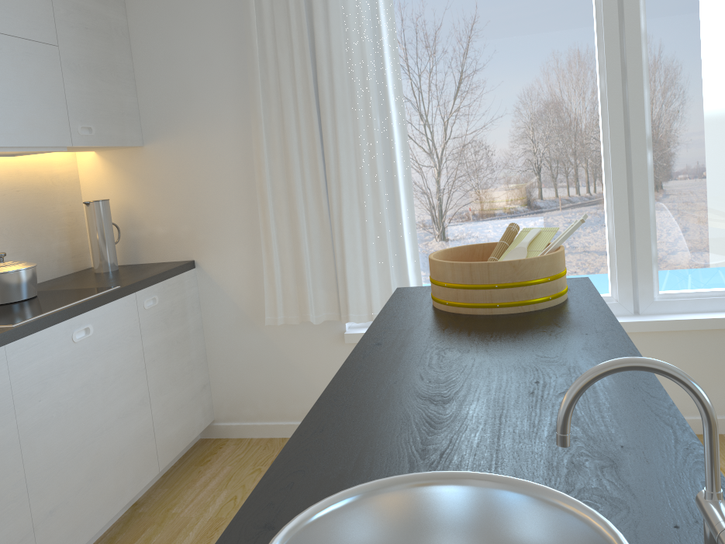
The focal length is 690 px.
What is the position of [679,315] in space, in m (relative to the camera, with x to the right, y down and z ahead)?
(1.43, 0.19, 3.12)

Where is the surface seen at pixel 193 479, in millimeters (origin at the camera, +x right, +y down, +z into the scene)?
(-777, 949, 3195)

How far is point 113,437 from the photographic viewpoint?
8.94ft

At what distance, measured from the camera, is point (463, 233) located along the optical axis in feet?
10.9

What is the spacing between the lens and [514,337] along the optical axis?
1554mm

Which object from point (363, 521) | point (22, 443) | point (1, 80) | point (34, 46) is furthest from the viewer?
point (34, 46)

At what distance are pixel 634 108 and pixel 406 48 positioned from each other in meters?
1.07

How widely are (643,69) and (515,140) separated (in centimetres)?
63

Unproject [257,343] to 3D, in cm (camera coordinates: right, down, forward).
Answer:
(-54, 36, 352)

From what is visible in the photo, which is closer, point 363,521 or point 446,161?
point 363,521

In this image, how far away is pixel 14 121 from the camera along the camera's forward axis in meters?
2.52

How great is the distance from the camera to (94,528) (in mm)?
2583

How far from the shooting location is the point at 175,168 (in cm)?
343

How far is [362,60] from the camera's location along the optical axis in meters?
3.08

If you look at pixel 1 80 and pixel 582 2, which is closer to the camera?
pixel 1 80

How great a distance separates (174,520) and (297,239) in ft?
4.34

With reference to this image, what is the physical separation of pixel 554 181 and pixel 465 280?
1583 mm

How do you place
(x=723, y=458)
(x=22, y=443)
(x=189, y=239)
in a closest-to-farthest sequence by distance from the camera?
(x=22, y=443), (x=723, y=458), (x=189, y=239)

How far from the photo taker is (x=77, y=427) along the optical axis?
8.21 ft

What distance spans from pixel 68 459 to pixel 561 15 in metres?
2.72

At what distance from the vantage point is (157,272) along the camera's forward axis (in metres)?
3.17

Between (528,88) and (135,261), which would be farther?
(135,261)

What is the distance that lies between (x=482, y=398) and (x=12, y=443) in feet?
5.46
